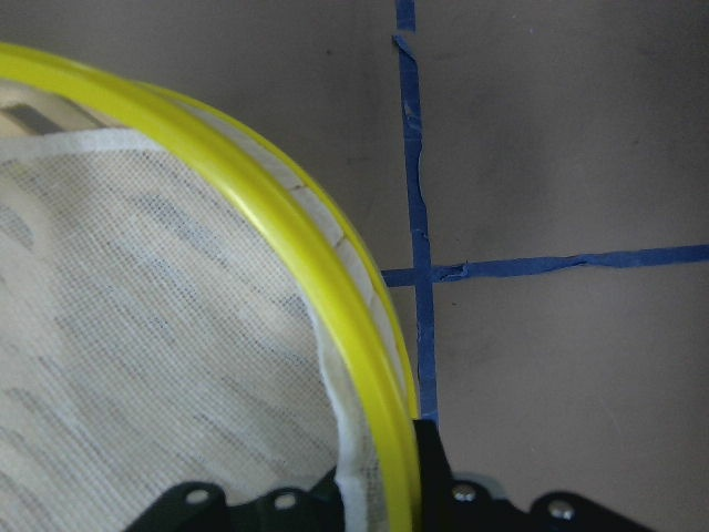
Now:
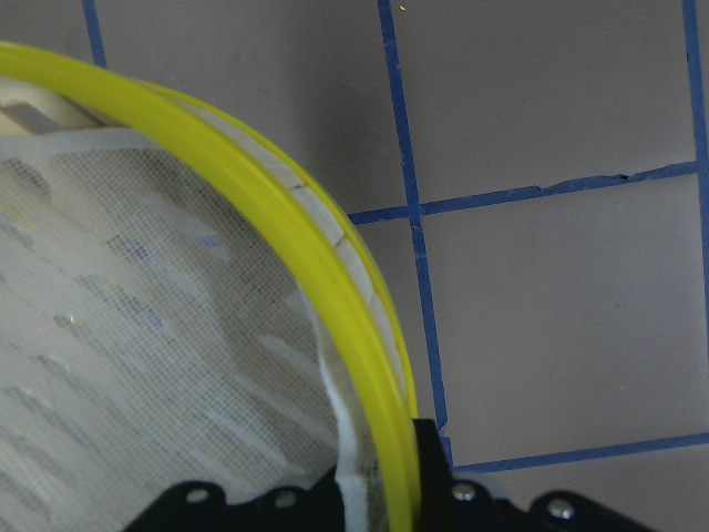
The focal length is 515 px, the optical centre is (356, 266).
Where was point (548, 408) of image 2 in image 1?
out of view
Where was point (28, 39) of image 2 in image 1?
out of view
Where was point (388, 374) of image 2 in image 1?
moved
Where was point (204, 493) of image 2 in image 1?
on the gripper
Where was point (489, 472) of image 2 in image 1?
out of view
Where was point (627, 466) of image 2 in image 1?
out of view
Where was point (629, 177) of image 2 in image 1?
out of view
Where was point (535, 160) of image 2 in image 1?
out of view
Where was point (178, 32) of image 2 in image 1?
out of view
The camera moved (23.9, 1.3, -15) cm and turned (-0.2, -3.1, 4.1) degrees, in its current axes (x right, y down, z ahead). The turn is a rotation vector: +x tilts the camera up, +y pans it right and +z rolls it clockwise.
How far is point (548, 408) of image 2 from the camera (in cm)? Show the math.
Same point in image 1: out of view, so can't triangulate
Depth ~ 45.0 cm
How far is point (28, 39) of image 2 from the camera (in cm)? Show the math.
Same point in image 1: out of view, so can't triangulate
Depth ~ 41.9 cm
